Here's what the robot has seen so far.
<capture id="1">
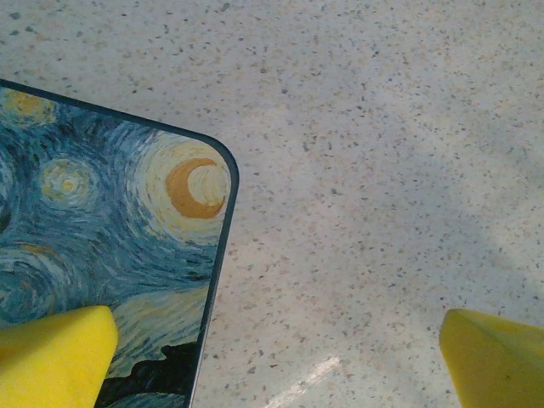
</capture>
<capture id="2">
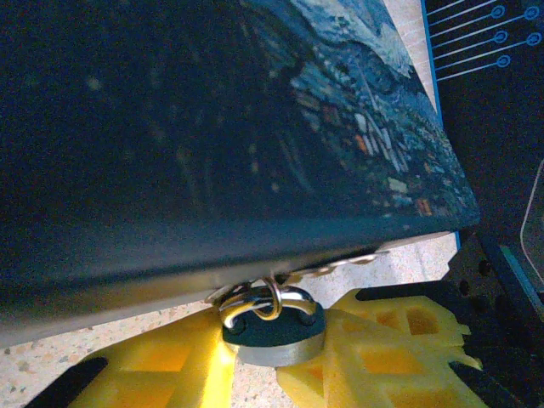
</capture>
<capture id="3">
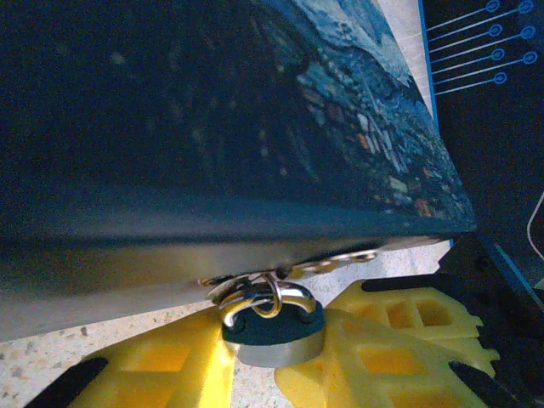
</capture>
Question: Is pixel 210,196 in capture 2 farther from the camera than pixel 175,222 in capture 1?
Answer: Nope

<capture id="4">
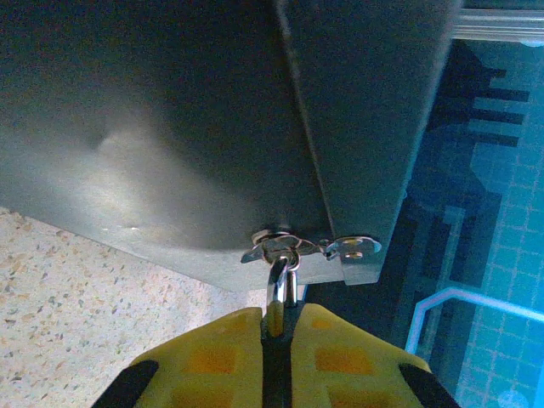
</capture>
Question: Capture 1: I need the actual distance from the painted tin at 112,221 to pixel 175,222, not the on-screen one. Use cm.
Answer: 1.8 centimeters

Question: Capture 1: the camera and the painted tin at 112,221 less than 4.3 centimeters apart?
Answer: Nope

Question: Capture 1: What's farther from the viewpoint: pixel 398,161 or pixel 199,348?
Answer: Pixel 398,161

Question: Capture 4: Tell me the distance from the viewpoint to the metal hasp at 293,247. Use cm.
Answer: 9.4 centimeters

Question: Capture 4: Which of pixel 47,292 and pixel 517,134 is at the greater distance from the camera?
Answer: Pixel 517,134

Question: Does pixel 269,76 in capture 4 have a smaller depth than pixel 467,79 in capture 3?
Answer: Yep

